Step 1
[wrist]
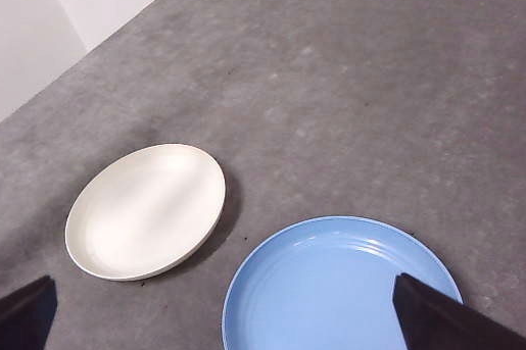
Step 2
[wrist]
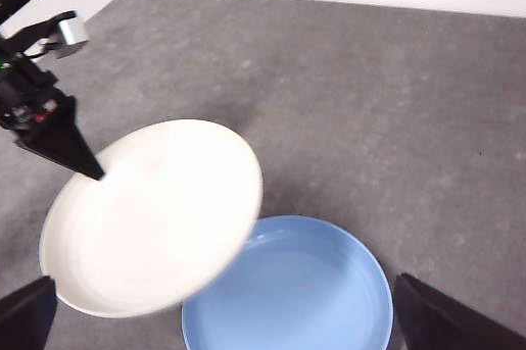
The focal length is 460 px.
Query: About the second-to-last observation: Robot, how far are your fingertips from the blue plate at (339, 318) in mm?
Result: 316 millimeters
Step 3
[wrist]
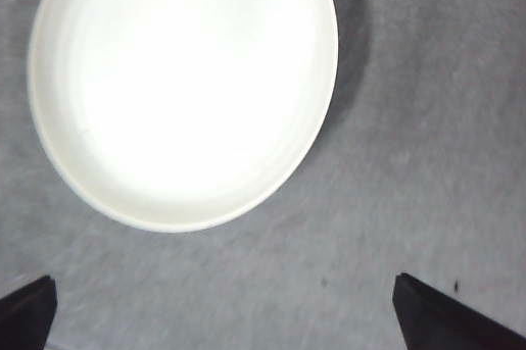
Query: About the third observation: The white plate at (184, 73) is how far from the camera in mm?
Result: 308 millimeters
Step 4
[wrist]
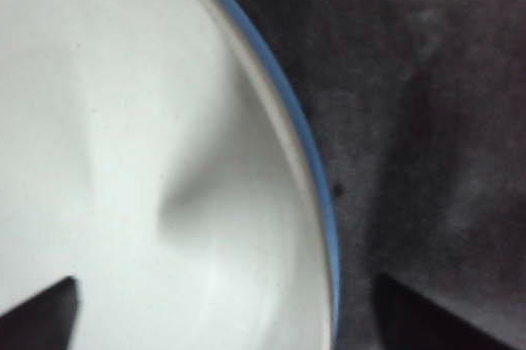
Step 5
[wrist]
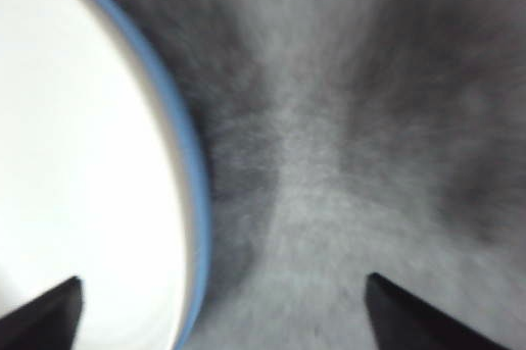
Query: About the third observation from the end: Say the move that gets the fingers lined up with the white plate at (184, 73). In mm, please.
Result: 27 millimeters left, 26 millimeters up
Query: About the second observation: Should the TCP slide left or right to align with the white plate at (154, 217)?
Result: Left
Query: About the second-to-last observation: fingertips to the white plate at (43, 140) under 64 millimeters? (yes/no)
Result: No
